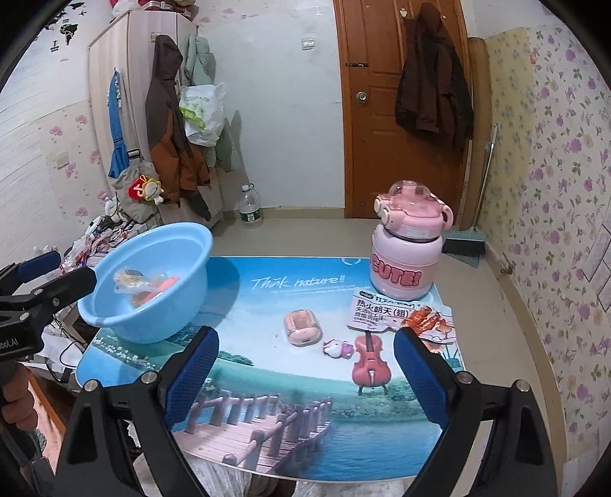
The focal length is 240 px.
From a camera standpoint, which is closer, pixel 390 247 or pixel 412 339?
pixel 412 339

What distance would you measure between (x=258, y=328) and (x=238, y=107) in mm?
1611

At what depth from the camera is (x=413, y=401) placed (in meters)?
0.200

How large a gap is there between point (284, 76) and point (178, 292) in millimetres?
1546

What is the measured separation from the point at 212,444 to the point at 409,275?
31.0 centimetres

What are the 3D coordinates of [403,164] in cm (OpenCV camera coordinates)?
(65.8, -66.0, 139.6)

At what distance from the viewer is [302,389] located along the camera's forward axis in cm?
22.9

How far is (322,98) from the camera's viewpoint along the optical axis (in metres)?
1.239

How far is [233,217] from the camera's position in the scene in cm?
185.2

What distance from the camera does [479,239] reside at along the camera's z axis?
45.74 inches

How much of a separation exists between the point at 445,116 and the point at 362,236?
96.2 centimetres

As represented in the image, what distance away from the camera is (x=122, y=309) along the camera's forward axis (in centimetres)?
32.2

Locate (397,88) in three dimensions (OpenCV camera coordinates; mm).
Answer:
(574, -1091, 1091)

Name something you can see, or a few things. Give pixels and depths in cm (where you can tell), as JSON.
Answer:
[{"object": "light blue basin", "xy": [199, 245]}, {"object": "pink bottle", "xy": [407, 252], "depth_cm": 27.7}, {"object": "snack packet", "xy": [401, 315], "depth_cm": 29.8}, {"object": "pink earbud case", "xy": [302, 327], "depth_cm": 27.1}, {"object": "table", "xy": [267, 428], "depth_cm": 19.1}]

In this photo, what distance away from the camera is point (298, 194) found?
169.2cm

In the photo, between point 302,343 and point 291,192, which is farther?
point 291,192

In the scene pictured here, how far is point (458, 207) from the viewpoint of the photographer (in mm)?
1480

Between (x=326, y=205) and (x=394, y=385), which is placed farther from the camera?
(x=326, y=205)
